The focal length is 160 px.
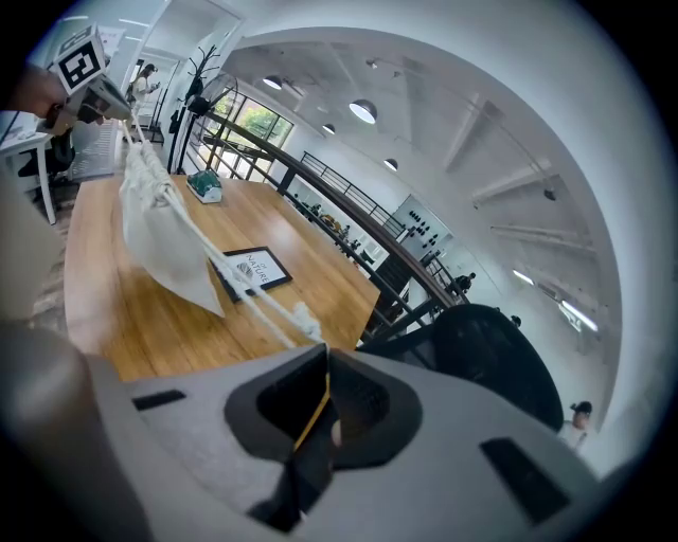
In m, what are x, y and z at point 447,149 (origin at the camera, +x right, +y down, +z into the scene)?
(3.484, -3.565, 3.430)

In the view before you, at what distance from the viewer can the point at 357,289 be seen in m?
0.710

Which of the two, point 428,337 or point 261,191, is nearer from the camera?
point 428,337

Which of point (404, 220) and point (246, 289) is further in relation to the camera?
point (404, 220)

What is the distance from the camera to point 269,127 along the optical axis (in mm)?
5054

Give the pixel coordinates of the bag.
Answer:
[160,238]

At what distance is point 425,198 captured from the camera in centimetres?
537.4

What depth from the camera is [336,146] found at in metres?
6.092

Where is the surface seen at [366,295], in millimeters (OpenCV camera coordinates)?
(166, 119, 719)

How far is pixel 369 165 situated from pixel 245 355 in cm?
741.7

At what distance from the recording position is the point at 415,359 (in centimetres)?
31.5

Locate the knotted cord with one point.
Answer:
[305, 319]

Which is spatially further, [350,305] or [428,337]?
[350,305]

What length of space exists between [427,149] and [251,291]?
657.9 cm

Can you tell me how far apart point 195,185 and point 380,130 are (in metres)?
7.040

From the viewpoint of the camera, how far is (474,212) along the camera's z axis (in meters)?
4.580

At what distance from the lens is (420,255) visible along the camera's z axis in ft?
21.832

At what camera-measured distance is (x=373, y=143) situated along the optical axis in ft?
17.283

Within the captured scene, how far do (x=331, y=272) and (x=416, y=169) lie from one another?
6653 millimetres
